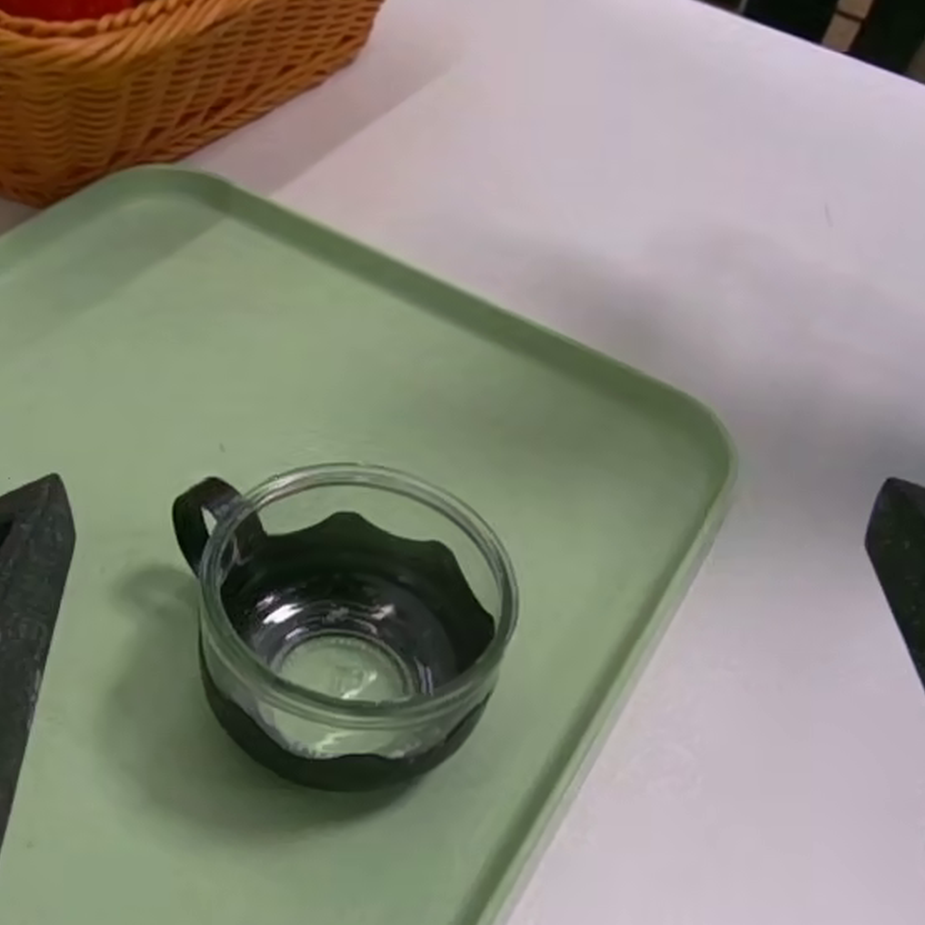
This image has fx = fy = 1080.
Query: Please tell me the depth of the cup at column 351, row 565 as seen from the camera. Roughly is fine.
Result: Roughly 29cm.
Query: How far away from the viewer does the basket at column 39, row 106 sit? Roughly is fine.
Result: Roughly 38cm.
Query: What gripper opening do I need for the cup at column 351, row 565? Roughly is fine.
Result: Roughly 8cm.
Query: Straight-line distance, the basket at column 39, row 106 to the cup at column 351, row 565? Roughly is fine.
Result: Roughly 21cm.
